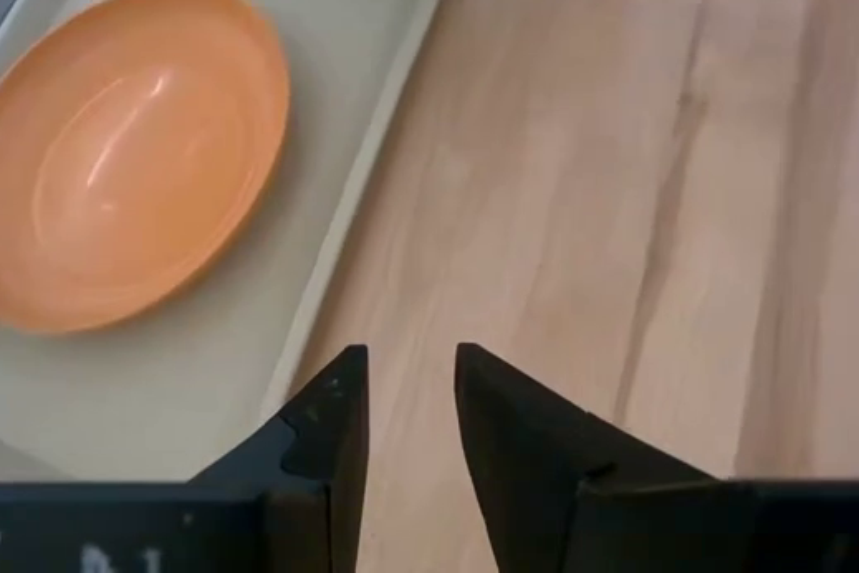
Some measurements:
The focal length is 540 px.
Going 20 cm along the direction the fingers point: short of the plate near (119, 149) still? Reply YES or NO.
YES
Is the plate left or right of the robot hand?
left
